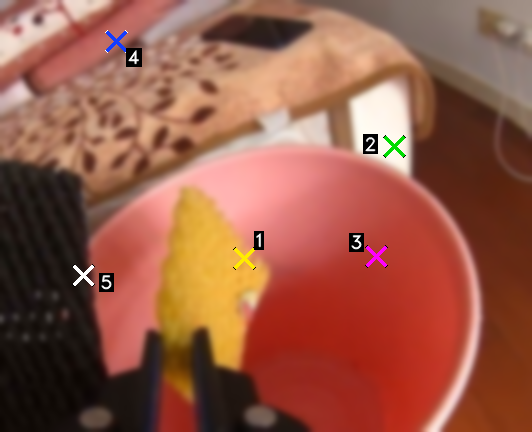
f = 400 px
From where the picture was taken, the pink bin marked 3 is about 0.260 metres away.
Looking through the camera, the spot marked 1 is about 0.158 metres away.
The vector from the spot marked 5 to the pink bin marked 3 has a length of 0.195 metres.
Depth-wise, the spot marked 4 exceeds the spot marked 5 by 0.426 metres.
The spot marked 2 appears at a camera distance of 0.509 metres.
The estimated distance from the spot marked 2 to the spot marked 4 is 0.431 metres.
